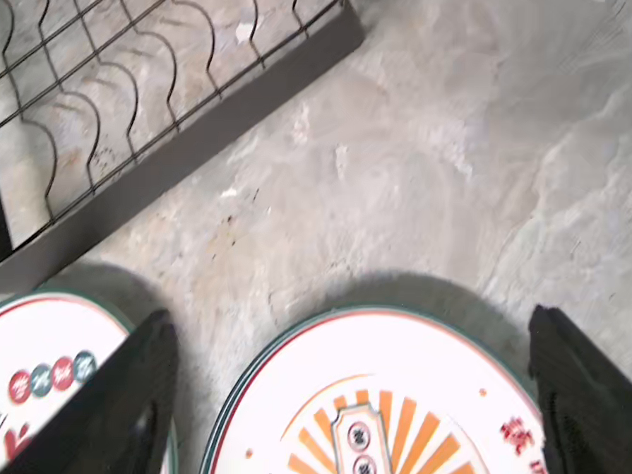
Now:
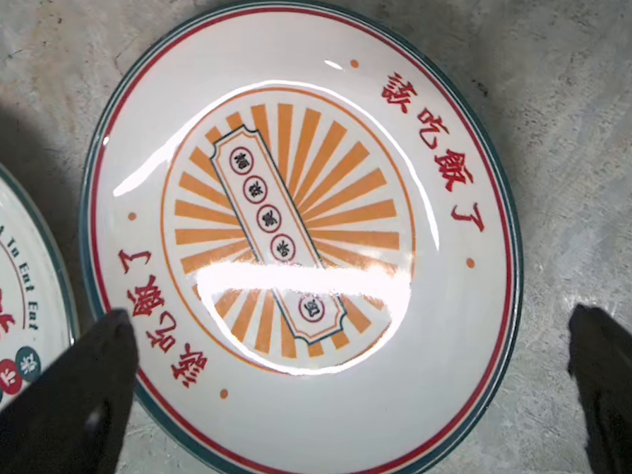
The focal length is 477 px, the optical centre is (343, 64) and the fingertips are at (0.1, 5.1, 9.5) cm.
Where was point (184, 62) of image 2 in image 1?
[336, 332]
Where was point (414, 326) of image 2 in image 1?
out of view
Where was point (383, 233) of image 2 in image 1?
out of view
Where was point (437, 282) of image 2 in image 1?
out of view
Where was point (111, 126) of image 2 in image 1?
[257, 373]
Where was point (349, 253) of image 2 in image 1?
out of view
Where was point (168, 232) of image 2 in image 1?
out of view
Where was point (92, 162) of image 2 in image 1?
[232, 402]
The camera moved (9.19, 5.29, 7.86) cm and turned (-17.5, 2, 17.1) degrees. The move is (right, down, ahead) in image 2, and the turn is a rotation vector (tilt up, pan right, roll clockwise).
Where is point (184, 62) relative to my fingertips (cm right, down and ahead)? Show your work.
In image 1: (336, 332)
Lens distortion: small
Without the rotation = (336, 332) rotated by (17.5, -2, -17.1) degrees = (371, 159)
Shift in x = 371 - 184 = 187 px
Pixels from centre = 371 - 343 = 28 px
Depth = (focal length * move right - pixels from centre * move ahead) / shift = (477 * 9.19 - 28 * 7.86) / 187 = (4383.63 - 220.08) / 187 = 4163.55 / 187 = 22.3 cm
Right of the camera = (x - centre x) * depth / focal length = (184 - 343) * 22.3 / 477 = -7.4 cm
Down from the camera = (y - centre y) * depth / focal length = (62 - 64) * 22.3 / 477 = -0.1 cm
Offset = (right, down, depth) - fingertips = (-7.4, -0.1, 22.3) - (0.1, 5.1, 9.5) = (-7.5, -5.2, 12.8) cm
Between the fingers? no
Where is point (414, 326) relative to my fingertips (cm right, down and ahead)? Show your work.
In image 1: out of view, so can't triangulate
Depth ~ 20.6 cm
Right of the camera ~ 3.1 cm
Down from the camera ~ 10.6 cm
Offset = (right, down, depth) - fingertips = (3.1, 10.6, 20.6) - (0.1, 5.1, 9.5) = (3.0, 5.5, 11.1) cm
Between the fingers? no
